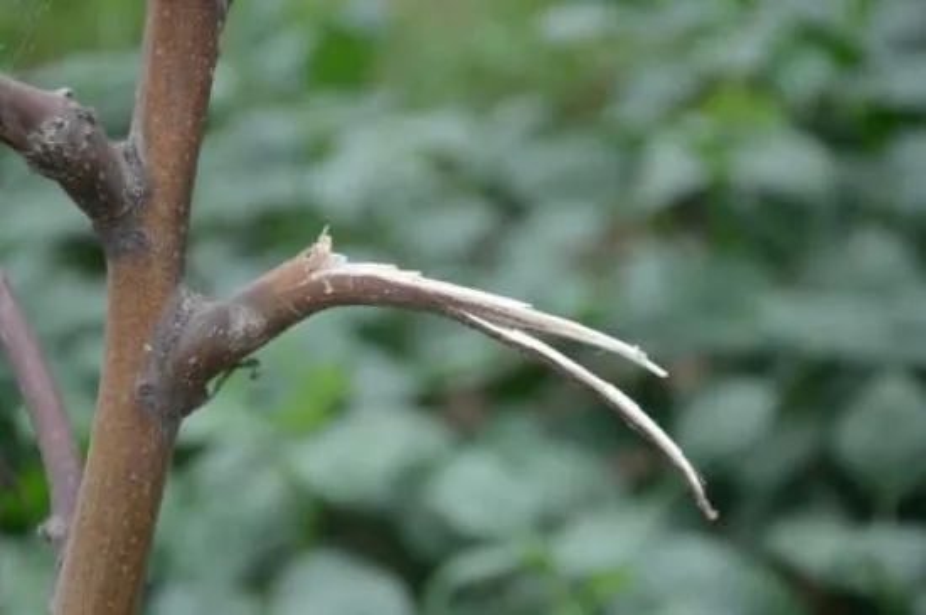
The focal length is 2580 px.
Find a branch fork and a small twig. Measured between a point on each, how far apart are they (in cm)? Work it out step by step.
Branch fork: pixel (377, 287), depth ≈ 67.2 cm
Small twig: pixel (605, 393), depth ≈ 67.9 cm
Offset across the image ≈ 6.6 cm
Depth offset = 67.9 − 67.2 = 0.7 cm
Total distance = √(offset across the image² + depth offset²) = √(6.6² + 0.7²) = 6.6 cm
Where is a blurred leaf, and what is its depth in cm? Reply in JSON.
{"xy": [512, 487], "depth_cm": 128.1}
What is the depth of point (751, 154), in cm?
150.3
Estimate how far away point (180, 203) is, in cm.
68.9
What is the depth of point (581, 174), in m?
1.62
